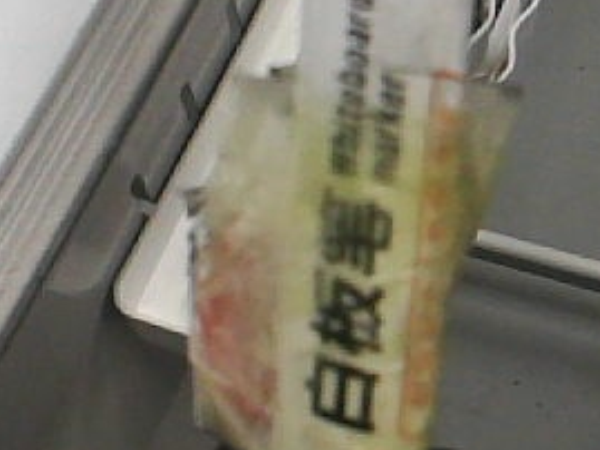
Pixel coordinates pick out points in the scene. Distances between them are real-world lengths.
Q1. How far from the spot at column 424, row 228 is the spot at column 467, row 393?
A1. About 1.17 m

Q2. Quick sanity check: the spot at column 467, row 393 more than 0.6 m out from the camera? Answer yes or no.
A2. Yes

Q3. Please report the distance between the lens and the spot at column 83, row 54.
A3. About 0.24 m

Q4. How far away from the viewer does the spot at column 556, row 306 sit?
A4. About 1.27 m

